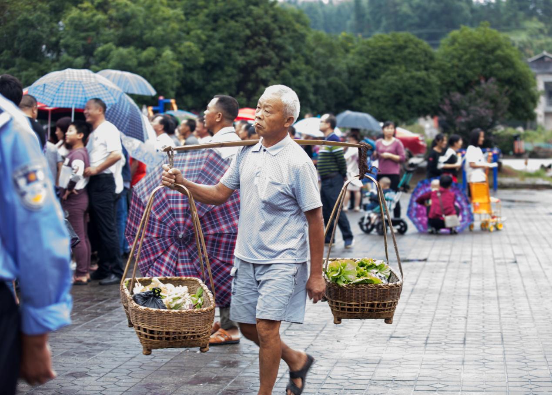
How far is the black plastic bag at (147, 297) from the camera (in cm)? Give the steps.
Endpoints: (132, 298), (162, 298)
Physical size ≈ 16.7 cm
Size in pixels = 162 - 132 = 30 px
Focal length ≈ 810 px
Depth = focal length × physical size / size in pixels = 810 × 16.7 / 30 = 450.9 cm
